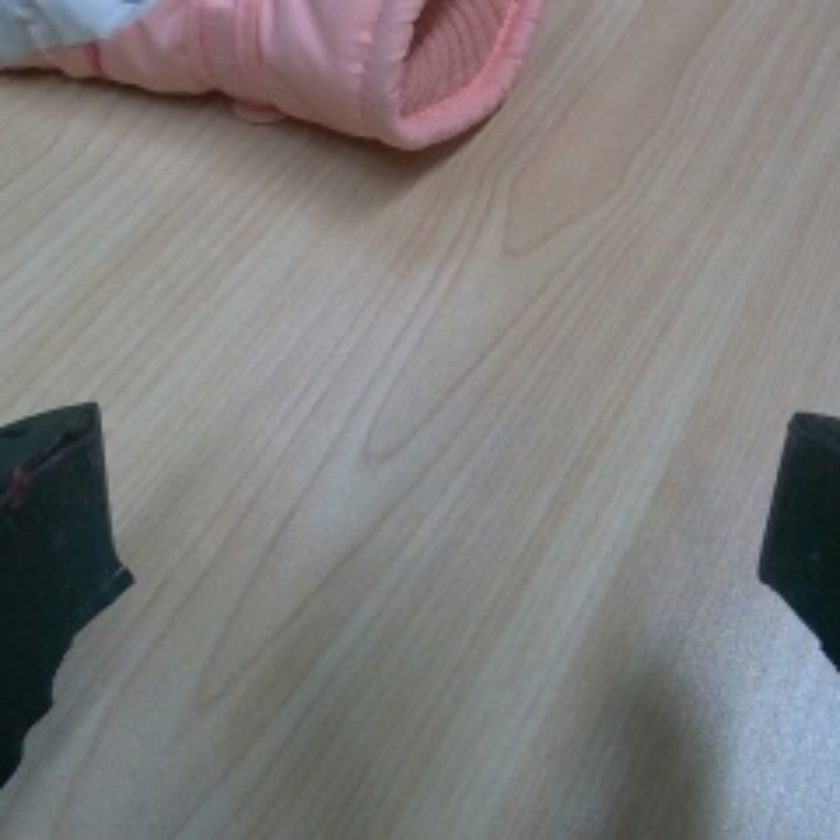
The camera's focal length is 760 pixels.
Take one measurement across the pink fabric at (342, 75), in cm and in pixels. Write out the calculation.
Real size ~ 12.4 cm
Opposite edges: (71, 75), (516, 75)
Size in pixels = 516 - 71 = 445 px
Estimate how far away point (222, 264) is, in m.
0.173
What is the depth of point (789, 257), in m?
0.157
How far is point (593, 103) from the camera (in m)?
0.191
